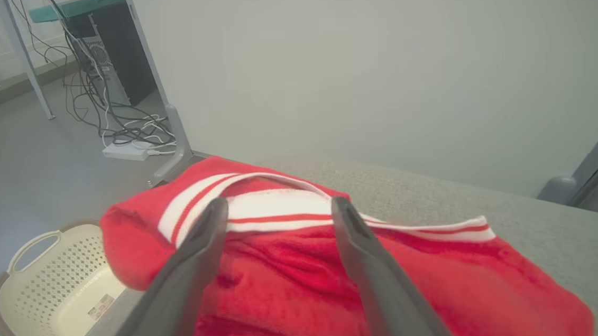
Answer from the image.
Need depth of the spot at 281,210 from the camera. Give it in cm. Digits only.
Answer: 11.4
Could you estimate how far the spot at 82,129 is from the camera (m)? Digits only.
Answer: 1.279
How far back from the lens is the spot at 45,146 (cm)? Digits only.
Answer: 117.8
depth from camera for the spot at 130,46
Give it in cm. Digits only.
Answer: 133.0
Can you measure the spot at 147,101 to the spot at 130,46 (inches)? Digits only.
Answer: 11.3
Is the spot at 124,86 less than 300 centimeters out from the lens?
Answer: Yes
